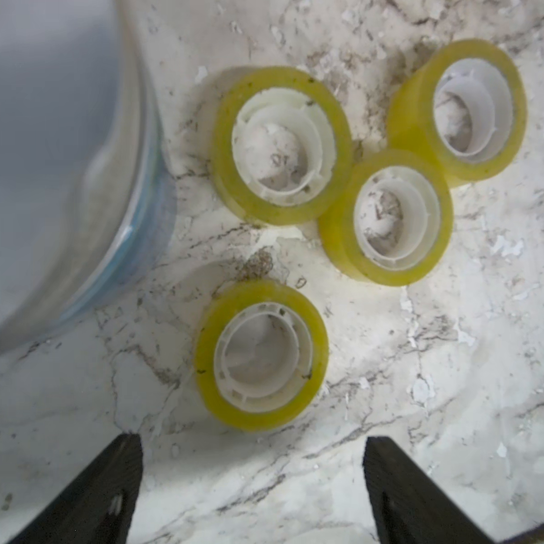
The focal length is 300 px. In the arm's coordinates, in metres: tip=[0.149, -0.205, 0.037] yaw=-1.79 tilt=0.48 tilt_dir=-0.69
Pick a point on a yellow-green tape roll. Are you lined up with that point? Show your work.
Yellow-green tape roll: at (261, 354)
Going straight down, the gripper lands at: (244, 430)
Offset right in the image ≈ 0.011 m
Offset up in the image ≈ 0.020 m
Image right, in the arm's axes = (cos(yaw), sin(yaw)) = (cos(-1.79), sin(-1.79)) = (-0.217, -0.976)
Image up, in the arm's axes = (-sin(yaw), cos(yaw)) = (0.976, -0.217)
Move = offset right × image right + offset up × image up = 0.011 × (-0.217, -0.976) + 0.020 × (0.976, -0.217) = (0.017, -0.015) m
Goal = tip + move = (0.149, -0.205) + (0.017, -0.015) = (0.166, -0.220) m
Distance to move = √(0.017² + (-0.015)²) = 0.023 m
Lined up (within 0.02 m)? 0.023 ≥ 0.02, so no
